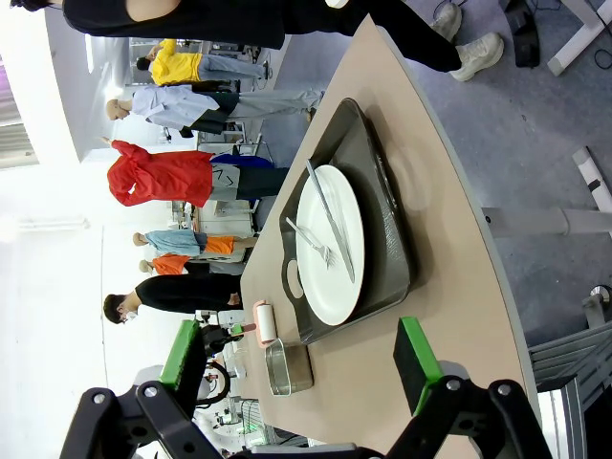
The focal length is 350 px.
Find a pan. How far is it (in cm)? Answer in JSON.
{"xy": [289, 369], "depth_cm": 67.6}
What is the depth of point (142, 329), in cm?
396.9
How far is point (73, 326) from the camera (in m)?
3.538
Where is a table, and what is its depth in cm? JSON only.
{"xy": [459, 277], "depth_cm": 32.1}
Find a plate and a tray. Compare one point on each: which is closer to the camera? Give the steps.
Plate: at (325, 297), depth ≈ 58.2 cm
Tray: at (392, 259), depth ≈ 41.9 cm
Comparison: 41.9 < 58.2
Answer: tray
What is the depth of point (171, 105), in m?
2.032
